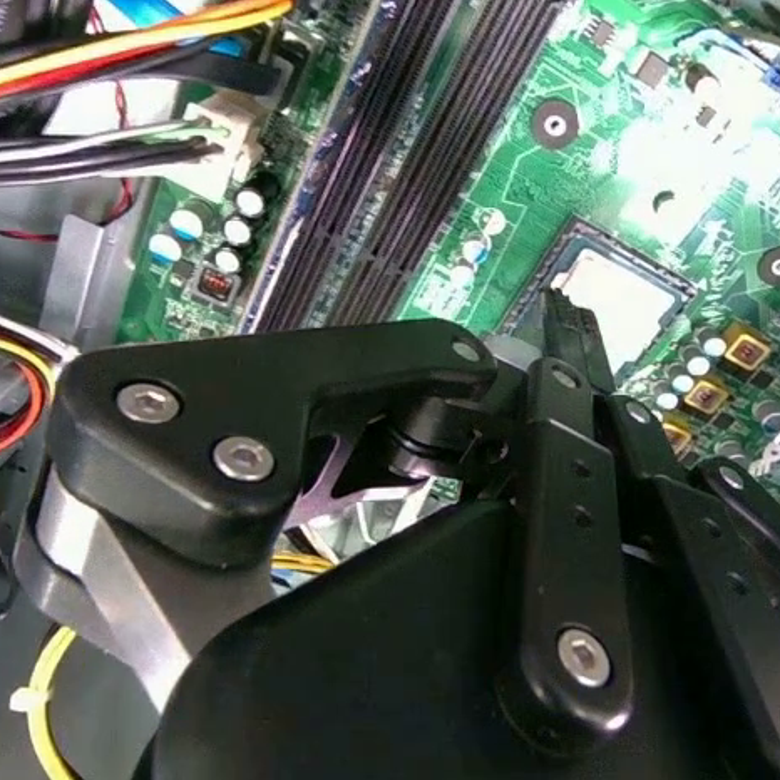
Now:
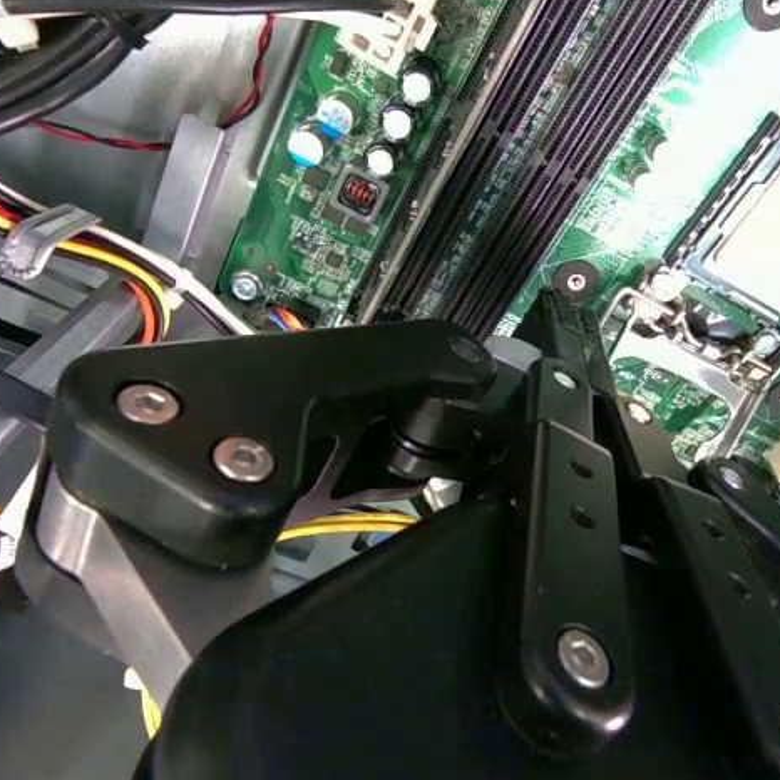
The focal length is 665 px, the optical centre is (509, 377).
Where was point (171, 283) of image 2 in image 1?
[57, 359]
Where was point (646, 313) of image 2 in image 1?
hidden
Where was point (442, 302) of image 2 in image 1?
hidden
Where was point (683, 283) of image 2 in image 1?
hidden
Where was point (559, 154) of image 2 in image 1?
[383, 251]
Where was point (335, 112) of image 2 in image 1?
[186, 220]
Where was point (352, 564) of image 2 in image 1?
on the gripper
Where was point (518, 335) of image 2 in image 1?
hidden
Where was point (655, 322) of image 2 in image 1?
hidden
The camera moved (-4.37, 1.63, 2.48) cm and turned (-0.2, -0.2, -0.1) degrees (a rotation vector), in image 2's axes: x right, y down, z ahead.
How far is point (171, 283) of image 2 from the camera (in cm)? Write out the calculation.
Same point in image 1: (57, 359)
Lens distortion: small
Without the rotation = (57, 359) rotated by (0.2, 0.2, 0.1) degrees = (60, 356)
Parallax in x = 60 - 171 = -111 px
Pixels from centre = 60 - 509 = -449 px
Depth = (focal length * move right - pixels from centre * move ahead) / parallax = (665 * (-4.37) - (-449) * 2.48) / (-111) = (-2906.05 - (-1113.52)) / (-111) = -1792.53 / (-111) = 16.1 cm
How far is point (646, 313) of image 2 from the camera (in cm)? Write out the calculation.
Same point in image 1: hidden, so can't triangulate
Depth by eye: about 17.7 cm
